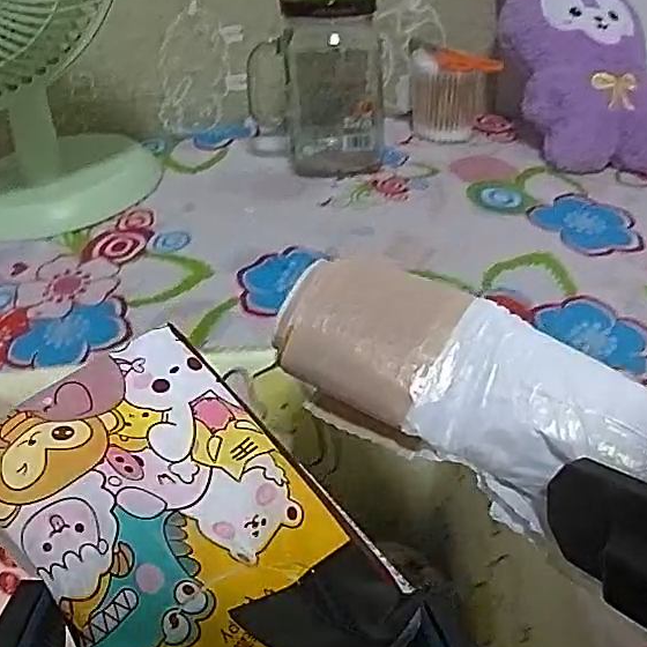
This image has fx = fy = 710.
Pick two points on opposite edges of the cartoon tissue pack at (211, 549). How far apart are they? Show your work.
True size ≈ 4.5 cm
Edge pixels: (76, 642), (309, 482)
Size in pixels = √((309 - 76)² + (642 - 482)²) = 283 px
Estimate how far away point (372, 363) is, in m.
0.130
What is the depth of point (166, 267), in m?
0.446
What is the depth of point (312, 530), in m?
0.111
